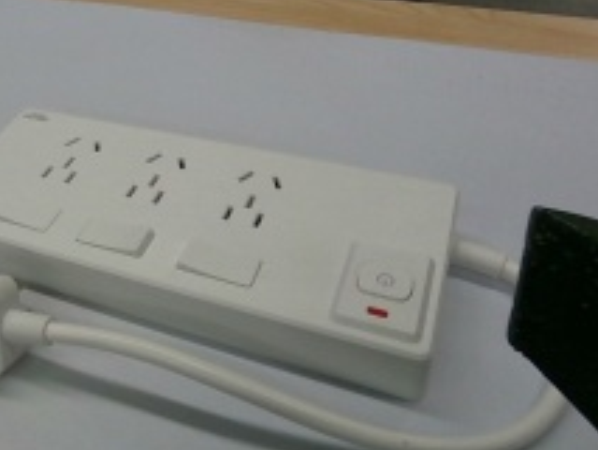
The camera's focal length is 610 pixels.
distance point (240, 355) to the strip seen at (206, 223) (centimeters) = 5.2
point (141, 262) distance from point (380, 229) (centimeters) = 9.1
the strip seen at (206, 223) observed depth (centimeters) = 23.9
